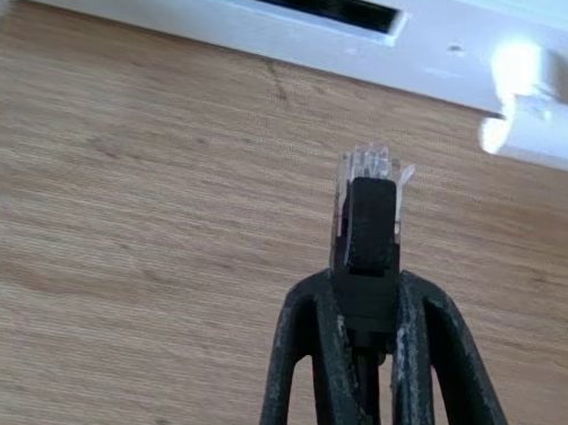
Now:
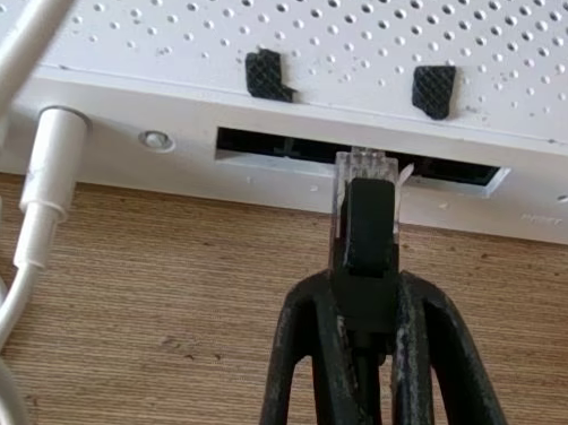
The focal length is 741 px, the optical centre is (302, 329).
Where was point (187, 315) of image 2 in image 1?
[113, 121]
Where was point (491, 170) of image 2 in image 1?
[392, 13]
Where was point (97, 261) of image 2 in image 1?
[37, 67]
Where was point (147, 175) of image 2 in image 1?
out of view
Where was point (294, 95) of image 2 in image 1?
out of view
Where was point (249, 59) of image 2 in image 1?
out of view
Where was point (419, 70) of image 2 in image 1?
out of view
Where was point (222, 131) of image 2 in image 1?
out of view
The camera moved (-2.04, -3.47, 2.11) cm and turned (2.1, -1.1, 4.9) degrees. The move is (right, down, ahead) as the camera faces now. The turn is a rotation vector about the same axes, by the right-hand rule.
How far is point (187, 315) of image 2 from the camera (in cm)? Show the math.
Match in image 1: (113, 121)
Lens distortion: small
With the camera's turn undone = (113, 121) rotated by (-2.1, 1.1, -4.9) degrees = (114, 167)
Disparity in y = 167 - 315 = -148 px
Pixels from centre = 167 - 329 = -162 px
Depth = (focal length · move down - pixels from centre · move ahead) / disparity = (741 · (-3.47) - (-162) · 2.11) / (-148) = (-2571.27 - (-341.82)) / (-148) = -2229.45 / (-148) = 15.1 cm
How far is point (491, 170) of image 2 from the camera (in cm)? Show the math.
Match in image 1: (392, 13)
Lens distortion: small
With the camera's turn undone = (392, 13) rotated by (-2.1, 1.1, -4.9) degrees = (379, 37)
Disparity in y = 37 - 170 = -133 px
Pixels from centre = 37 - 329 = -292 px
Depth = (focal length · move down - pixels from centre · move ahead) / disparity = (741 · (-3.47) - (-292) · 2.11) / (-133) = (-2571.27 - (-616.12)) / (-133) = -1955.15 / (-133) = 14.7 cm
